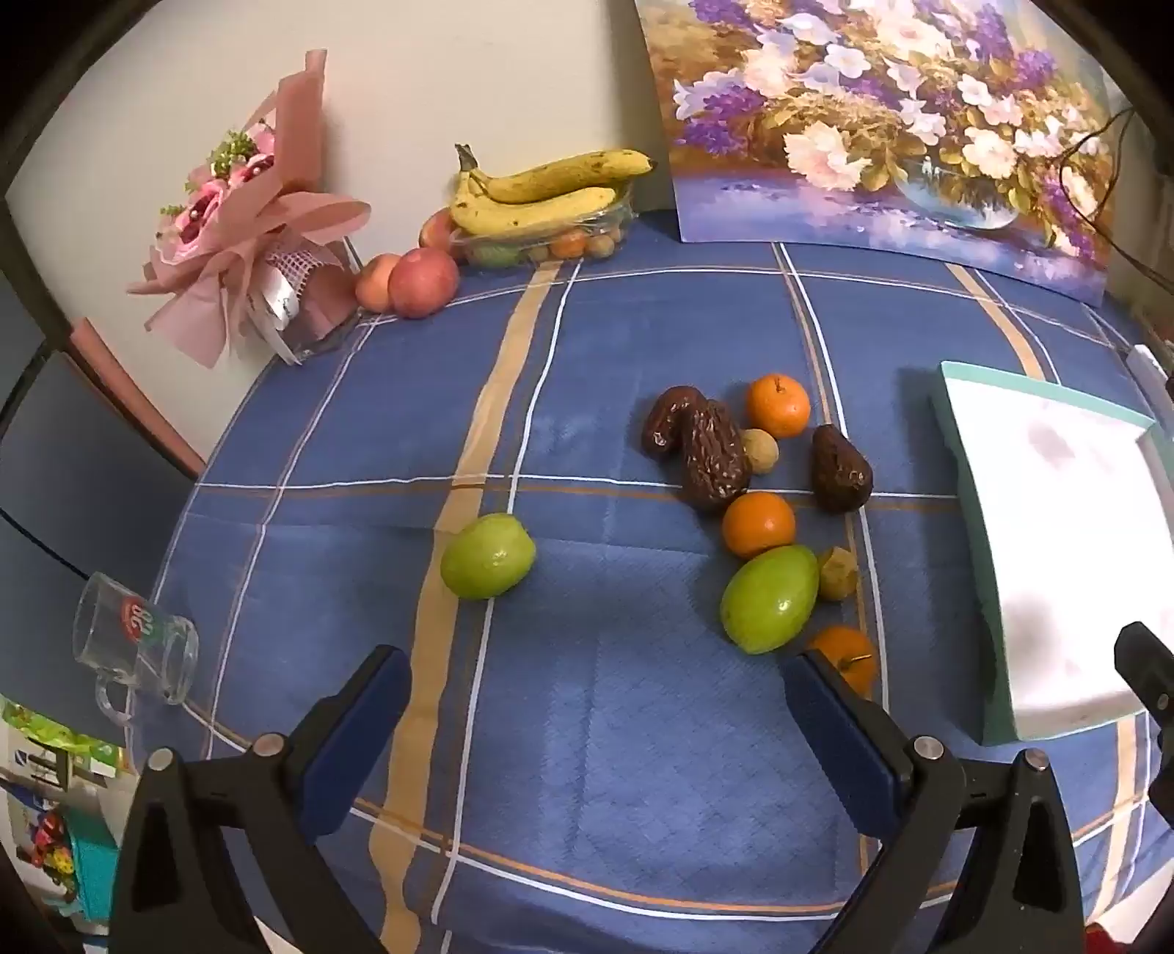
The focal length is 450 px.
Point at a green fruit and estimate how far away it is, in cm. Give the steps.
Position in the image: (487, 556)
Opposite edges: (446, 586), (527, 530)
Size in pixels = sqrt((527 - 446)^2 + (586 - 530)^2) = 98 px
True size: about 5.0 cm
Distance from the camera = focal length * true size / size in pixels = 450 * 5.0 / 98 = 23.0 cm
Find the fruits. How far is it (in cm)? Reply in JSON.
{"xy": [841, 470], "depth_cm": 20.0}
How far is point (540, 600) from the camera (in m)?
0.229
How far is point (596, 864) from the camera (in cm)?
15.6
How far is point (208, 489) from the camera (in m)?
0.370
